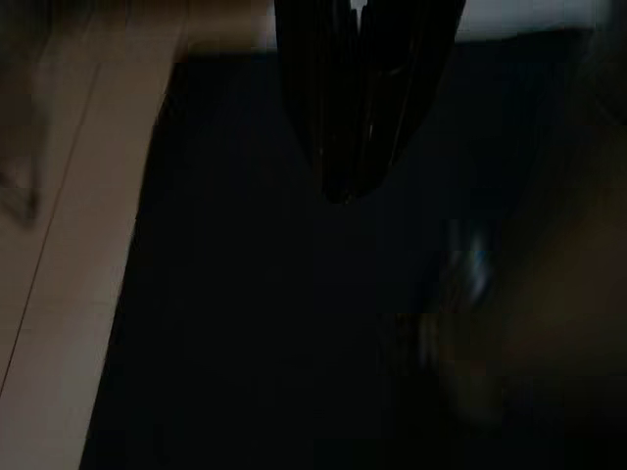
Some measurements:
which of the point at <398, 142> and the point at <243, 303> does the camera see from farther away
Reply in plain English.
That's the point at <243, 303>.
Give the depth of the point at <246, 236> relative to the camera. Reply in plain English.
About 19.2 in.
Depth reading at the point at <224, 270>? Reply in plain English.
I'd say 18.9 in.
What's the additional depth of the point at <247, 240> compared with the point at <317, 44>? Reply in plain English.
About 16.4 in further away.
